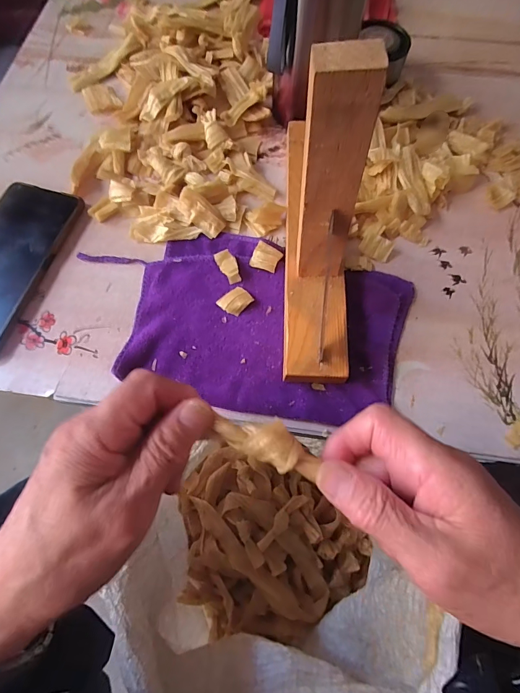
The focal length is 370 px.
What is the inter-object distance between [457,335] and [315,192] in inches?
6.92

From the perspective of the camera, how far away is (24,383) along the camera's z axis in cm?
29.3

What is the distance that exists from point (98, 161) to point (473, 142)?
36.9 cm

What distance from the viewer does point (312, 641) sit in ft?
1.462

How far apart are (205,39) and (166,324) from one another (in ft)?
1.144

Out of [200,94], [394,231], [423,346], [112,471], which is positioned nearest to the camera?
[112,471]

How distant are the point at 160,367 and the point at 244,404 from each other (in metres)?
0.072

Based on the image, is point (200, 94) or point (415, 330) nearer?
point (415, 330)

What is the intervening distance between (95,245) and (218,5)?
1.183ft

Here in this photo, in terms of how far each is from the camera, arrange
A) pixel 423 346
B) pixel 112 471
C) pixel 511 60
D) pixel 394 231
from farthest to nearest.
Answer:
pixel 511 60 → pixel 394 231 → pixel 423 346 → pixel 112 471

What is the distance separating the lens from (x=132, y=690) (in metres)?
0.285

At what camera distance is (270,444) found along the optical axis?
187 mm

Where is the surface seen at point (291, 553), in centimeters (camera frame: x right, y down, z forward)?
(4.1, 26.5, 47.6)

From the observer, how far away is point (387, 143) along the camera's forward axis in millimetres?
349

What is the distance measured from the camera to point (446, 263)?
12.94 inches

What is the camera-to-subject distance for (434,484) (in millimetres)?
170

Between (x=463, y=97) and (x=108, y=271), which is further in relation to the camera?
(x=463, y=97)

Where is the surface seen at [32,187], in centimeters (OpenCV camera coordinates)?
(-21.4, -14.9, 35.0)

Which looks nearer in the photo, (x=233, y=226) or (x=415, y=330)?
(x=415, y=330)

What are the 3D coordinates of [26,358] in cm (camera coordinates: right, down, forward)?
(-18.7, 1.0, 29.9)

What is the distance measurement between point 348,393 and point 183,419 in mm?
137

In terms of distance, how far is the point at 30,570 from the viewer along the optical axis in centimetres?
15.8

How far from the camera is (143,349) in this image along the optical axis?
291 millimetres
